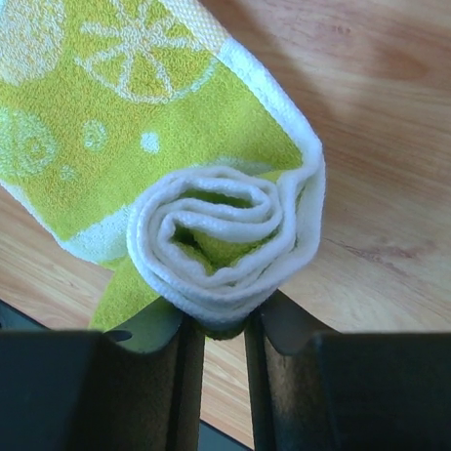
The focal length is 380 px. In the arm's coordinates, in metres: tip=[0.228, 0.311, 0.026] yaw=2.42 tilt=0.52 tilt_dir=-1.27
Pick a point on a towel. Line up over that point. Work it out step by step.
Towel: pixel (105, 99)
Where the gripper would land: (238, 248)
Gap right in the picture: about -0.041 m
Gap up in the picture: about 0.062 m
Picture right, in the arm's axes = (cos(yaw), sin(yaw)) = (cos(2.42), sin(2.42)) = (-0.751, 0.661)
Picture up, in the arm's axes = (-sin(yaw), cos(yaw)) = (-0.661, -0.751)
Move = gap right * picture right + gap up * picture up = -0.041 * (-0.751, 0.661) + 0.062 * (-0.661, -0.751) = (-0.010, -0.074) m
New position = tip + move = (0.228, 0.311) + (-0.010, -0.074) = (0.218, 0.237) m
Distance to move = sqrt((-0.010)^2 + (-0.074)^2) = 0.075 m
Lined up to begin with (within 0.02 m)? 0.075 >= 0.02, so no
